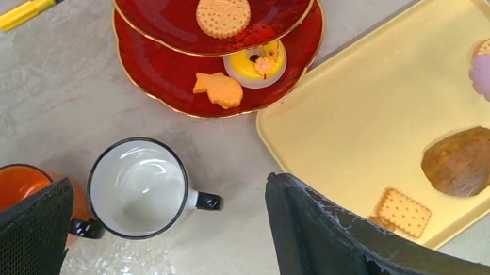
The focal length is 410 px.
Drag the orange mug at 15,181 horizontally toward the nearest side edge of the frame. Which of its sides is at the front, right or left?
Left
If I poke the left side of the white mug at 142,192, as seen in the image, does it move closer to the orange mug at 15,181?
No
